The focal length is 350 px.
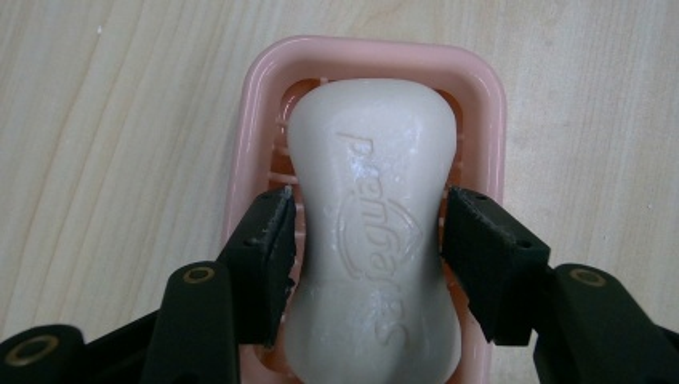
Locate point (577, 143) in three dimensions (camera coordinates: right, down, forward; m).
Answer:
(0.096, -0.020, 0.139)

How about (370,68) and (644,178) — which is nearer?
(370,68)

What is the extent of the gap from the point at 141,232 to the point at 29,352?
0.101 m

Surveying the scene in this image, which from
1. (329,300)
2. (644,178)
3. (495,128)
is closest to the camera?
(329,300)

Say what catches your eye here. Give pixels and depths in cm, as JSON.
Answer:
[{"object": "white waisted soap bar", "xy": [372, 223], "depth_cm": 7.8}, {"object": "pink soap dish", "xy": [385, 52], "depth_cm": 11.5}]

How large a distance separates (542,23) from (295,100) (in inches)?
4.30

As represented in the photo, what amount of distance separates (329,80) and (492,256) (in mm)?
81

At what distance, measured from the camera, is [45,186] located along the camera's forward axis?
148mm

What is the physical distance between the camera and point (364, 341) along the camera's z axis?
7.5 centimetres

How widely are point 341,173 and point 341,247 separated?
0.054 feet

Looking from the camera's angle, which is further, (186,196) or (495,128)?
(186,196)

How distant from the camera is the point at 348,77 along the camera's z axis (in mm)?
120

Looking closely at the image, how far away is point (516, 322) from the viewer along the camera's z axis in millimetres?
71

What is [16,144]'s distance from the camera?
15.1 cm

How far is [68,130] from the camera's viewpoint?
15.0 centimetres

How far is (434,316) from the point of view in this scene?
0.259 feet

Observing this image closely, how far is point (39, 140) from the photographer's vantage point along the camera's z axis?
0.493ft

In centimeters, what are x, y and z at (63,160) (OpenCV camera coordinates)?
(-12.0, -1.4, 14.9)
